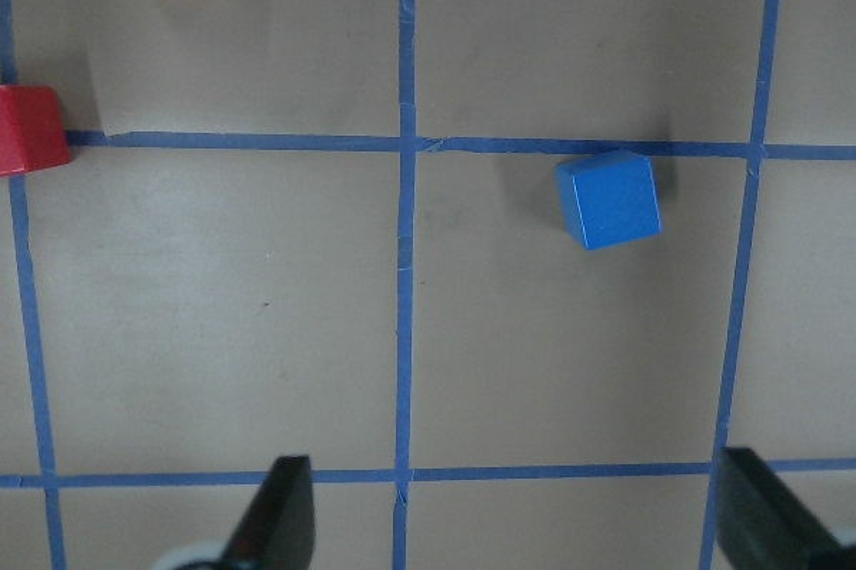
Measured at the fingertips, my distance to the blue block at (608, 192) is 26.2 cm.
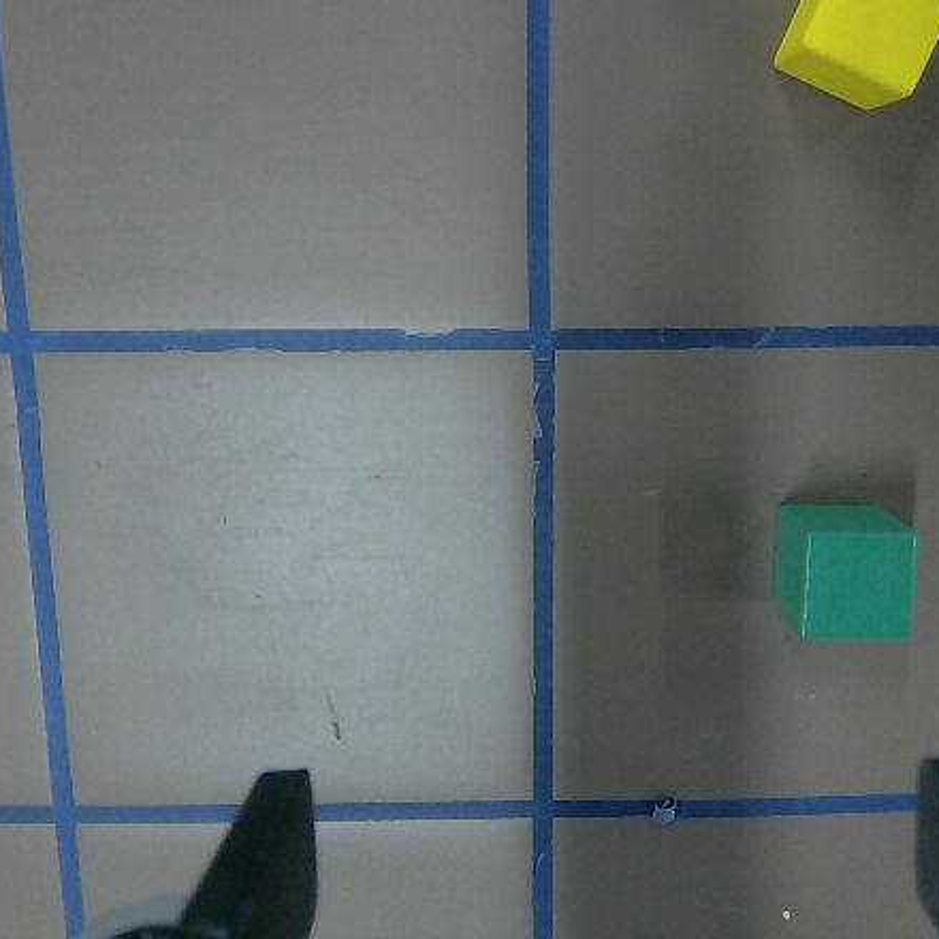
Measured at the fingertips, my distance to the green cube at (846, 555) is 29.4 cm.
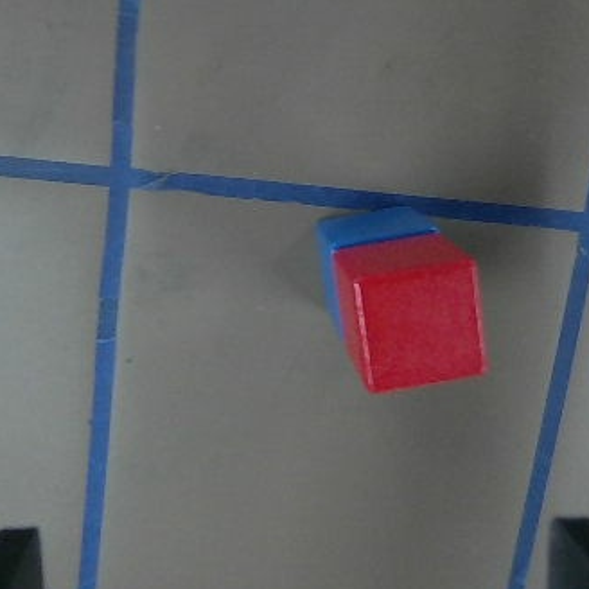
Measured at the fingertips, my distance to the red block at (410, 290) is 18.0 cm.
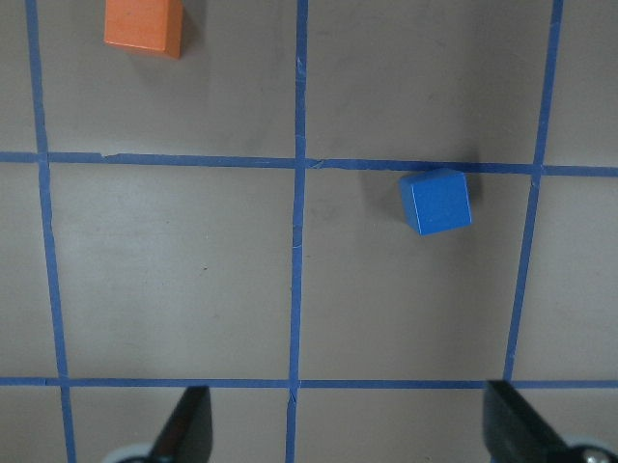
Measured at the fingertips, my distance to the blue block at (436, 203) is 27.2 cm.
